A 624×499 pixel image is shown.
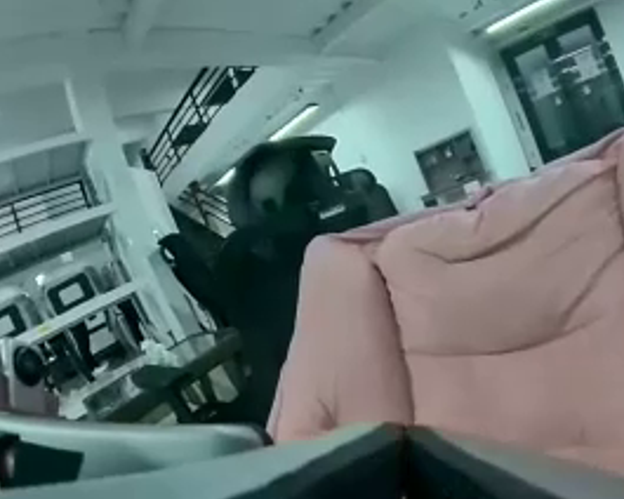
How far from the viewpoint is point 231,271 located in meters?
0.674

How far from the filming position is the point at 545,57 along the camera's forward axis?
4103mm

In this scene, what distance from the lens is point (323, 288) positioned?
581 millimetres

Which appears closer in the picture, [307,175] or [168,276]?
[307,175]

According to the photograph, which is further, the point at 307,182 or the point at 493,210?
the point at 307,182

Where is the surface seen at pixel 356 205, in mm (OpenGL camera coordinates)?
(104, 104, -841)

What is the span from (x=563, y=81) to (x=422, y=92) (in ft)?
7.530

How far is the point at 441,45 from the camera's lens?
3768mm

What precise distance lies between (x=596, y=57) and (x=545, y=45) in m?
0.791

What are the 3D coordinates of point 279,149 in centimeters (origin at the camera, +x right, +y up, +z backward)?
(-7.2, 20.5, -73.7)

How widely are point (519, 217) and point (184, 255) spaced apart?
2.259 metres

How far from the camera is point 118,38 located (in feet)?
8.721

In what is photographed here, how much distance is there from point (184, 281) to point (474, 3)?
15.697 ft

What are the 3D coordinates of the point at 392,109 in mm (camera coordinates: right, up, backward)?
(986, 1848, -4403)

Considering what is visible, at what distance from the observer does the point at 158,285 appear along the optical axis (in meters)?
2.246

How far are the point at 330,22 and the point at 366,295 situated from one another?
13.556 feet

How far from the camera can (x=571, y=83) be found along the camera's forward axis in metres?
3.983

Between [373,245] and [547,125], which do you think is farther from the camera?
[547,125]

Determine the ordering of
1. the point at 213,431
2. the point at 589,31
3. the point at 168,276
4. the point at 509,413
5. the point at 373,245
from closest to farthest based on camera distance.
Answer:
1. the point at 213,431
2. the point at 509,413
3. the point at 373,245
4. the point at 168,276
5. the point at 589,31

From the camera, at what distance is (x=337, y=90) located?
4829mm

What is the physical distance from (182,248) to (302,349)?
2043 millimetres

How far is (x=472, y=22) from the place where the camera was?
4.044m

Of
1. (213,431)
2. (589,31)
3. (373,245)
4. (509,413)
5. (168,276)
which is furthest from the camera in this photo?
(589,31)
